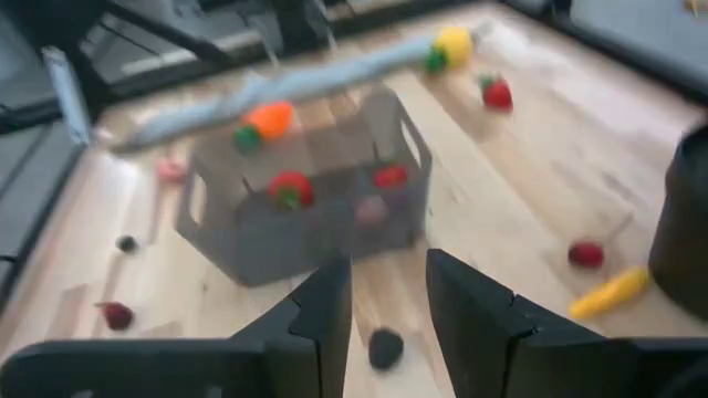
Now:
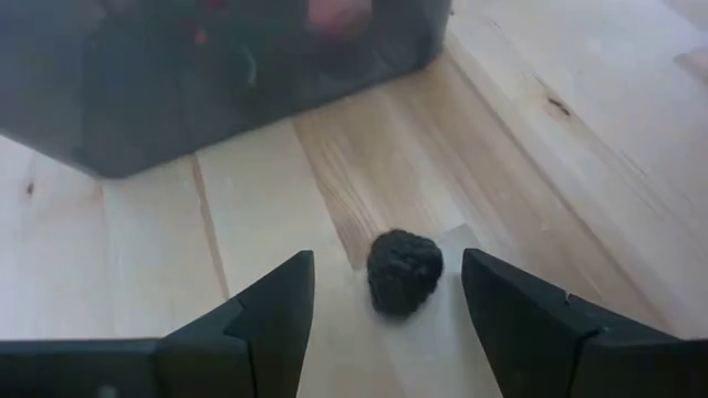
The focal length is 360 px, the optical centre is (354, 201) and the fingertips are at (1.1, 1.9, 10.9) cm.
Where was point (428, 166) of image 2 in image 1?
[407, 299]
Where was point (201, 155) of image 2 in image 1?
[293, 279]
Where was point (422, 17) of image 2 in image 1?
[412, 214]
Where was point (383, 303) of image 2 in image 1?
[376, 362]
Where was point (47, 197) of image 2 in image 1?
[214, 294]
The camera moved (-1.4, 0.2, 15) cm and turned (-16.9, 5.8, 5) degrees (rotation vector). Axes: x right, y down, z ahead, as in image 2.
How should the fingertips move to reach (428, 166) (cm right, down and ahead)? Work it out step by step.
Match in image 1: (407, 299)
Lens distortion: small
Corrected for the turn = (407, 299) rotated by (16.9, -5.8, -5) degrees = (372, 187)
Shift in x = 372 - 428 = -56 px
Pixels from centre = 372 - 354 = 18 px
Depth = (focal length * move right - pixels from centre * move ahead) / shift = (360 * (-1.4) - 18 * 15) / (-56) = (-504 - 270) / (-56) = -774 / (-56) = 13.8 cm
Right of the camera = (x - centre x) * depth / focal length = (428 - 354) * 13.8 / 360 = 2.8 cm
Down from the camera = (y - centre y) * depth / focal length = (166 - 201) * 13.8 / 360 = -1.3 cm
Offset = (right, down, depth) - fingertips = (2.8, -1.3, 13.8) - (1.1, 1.9, 10.9) = (1.7, -3.2, 2.9) cm
Between the fingers? no
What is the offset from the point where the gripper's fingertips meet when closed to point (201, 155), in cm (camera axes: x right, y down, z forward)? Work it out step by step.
Match in image 1: (293, 279)
Lens distortion: small
Corrected for the turn = (293, 279) rotated by (16.9, -5.8, -5) degrees = (259, 179)
Shift in x = 259 - 201 = 58 px
Pixels from centre = 259 - 354 = -95 px
Depth = (focal length * move right - pixels from centre * move ahead) / shift = (360 * (-1.4) - (-95) * 15) / 58 = (-504 - (-1425)) / 58 = 921 / 58 = 15.9 cm
Right of the camera = (x - centre x) * depth / focal length = (201 - 354) * 15.9 / 360 = -6.8 cm
Down from the camera = (y - centre y) * depth / focal length = (155 - 201) * 15.9 / 360 = -2.0 cm
Offset = (right, down, depth) - fingertips = (-6.8, -2.0, 15.9) - (1.1, 1.9, 10.9) = (-7.9, -3.9, 5.0) cm
Between the fingers? no
